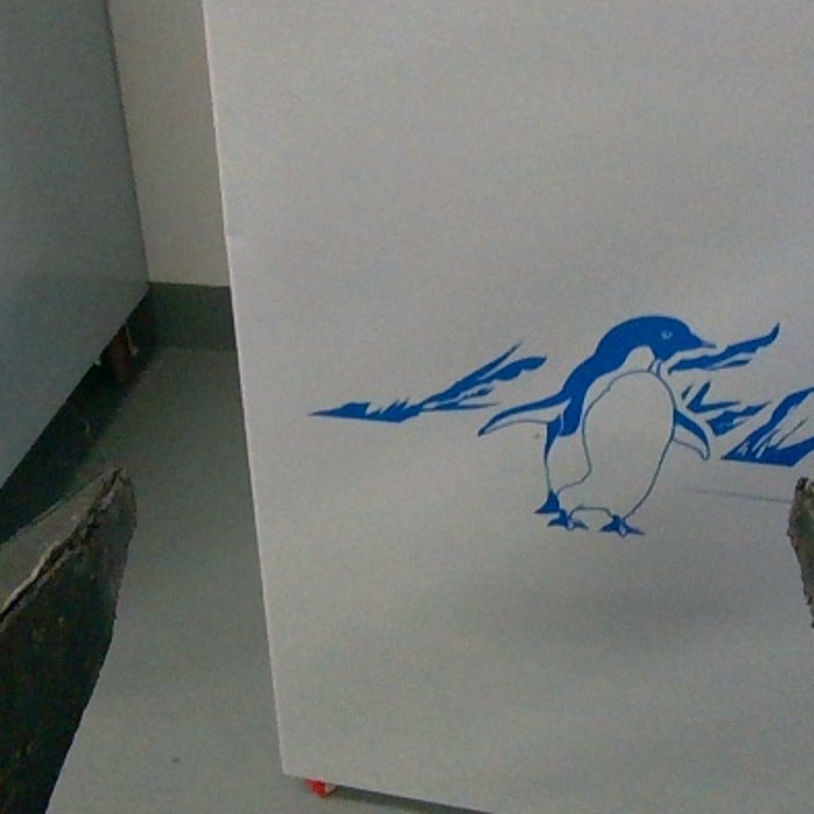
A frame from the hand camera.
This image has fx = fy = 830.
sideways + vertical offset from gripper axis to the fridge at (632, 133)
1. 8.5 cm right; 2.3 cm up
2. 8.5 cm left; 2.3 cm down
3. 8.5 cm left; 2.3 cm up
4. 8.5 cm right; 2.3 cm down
4.
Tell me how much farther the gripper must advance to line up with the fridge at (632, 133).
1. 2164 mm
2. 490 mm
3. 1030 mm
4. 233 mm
4.
